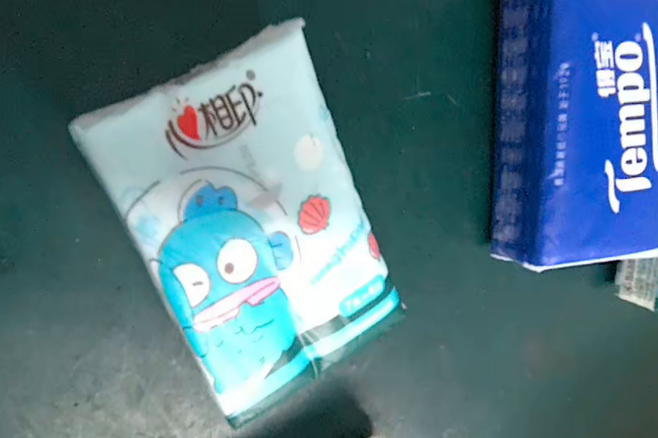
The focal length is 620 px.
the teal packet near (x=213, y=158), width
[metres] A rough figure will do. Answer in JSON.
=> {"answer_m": 0.05}
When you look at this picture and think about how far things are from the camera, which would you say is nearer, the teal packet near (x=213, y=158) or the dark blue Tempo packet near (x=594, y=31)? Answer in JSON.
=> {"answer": "teal packet"}
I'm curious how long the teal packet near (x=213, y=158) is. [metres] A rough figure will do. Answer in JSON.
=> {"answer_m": 0.07}
